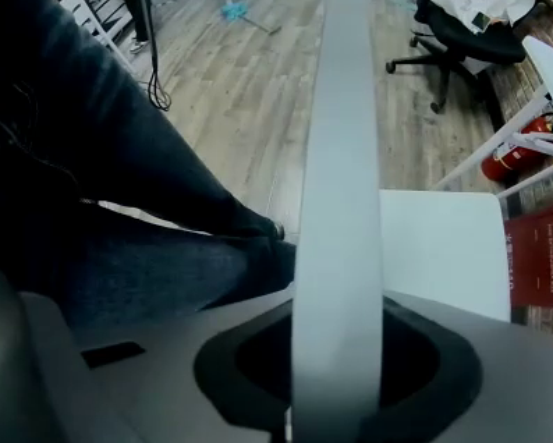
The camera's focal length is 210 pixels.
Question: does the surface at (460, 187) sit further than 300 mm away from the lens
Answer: yes

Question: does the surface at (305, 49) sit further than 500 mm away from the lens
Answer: yes

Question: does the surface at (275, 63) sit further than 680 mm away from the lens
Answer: yes

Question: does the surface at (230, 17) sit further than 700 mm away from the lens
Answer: yes

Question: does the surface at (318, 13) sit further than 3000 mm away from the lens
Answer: no

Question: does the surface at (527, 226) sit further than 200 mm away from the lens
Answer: yes

